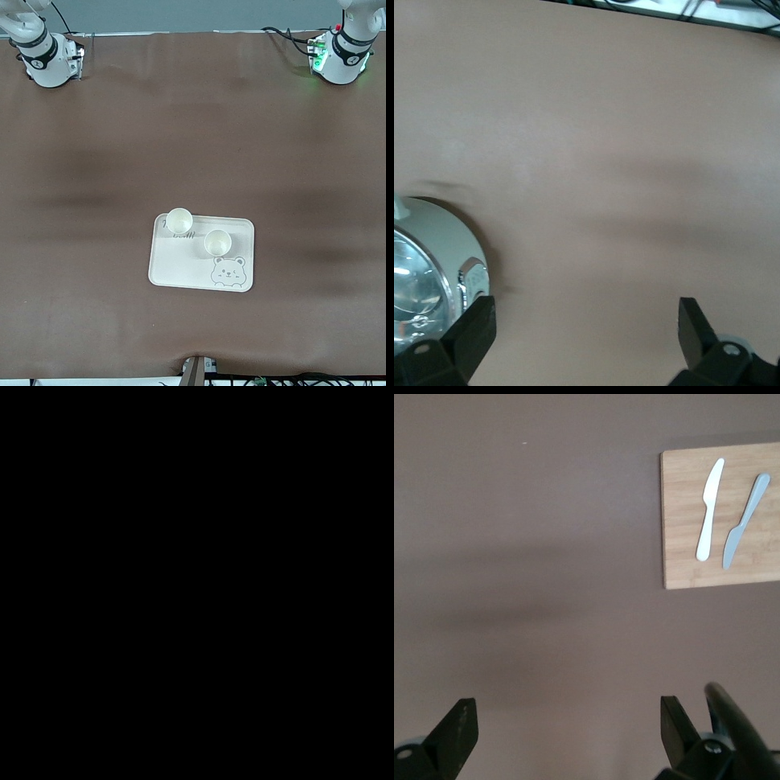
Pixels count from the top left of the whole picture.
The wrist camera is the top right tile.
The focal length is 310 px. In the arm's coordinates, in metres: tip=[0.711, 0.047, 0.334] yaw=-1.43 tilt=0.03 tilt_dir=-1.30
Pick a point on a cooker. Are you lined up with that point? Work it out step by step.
Cooker: at (403, 265)
Where the gripper would land: (594, 217)
Offset right in the picture ≈ -0.282 m
Offset up in the picture ≈ -0.059 m
Picture right, in the arm's axes = (cos(yaw), sin(yaw)) = (cos(-1.43), sin(-1.43)) = (0.140, -0.990)
Picture up, in the arm's axes = (-sin(yaw), cos(yaw)) = (0.990, 0.140)
Move = offset right × picture right + offset up × picture up = -0.282 × (0.140, -0.990) + (-0.059) × (0.990, 0.140) = (-0.098, 0.271) m
Goal = tip + move = (0.711, 0.047) + (-0.098, 0.271) = (0.613, 0.318) m
Length of the move = √((-0.098)² + 0.271²) = 0.288 m
Lined up (within 0.02 m)? 0.288 ≥ 0.02, so no
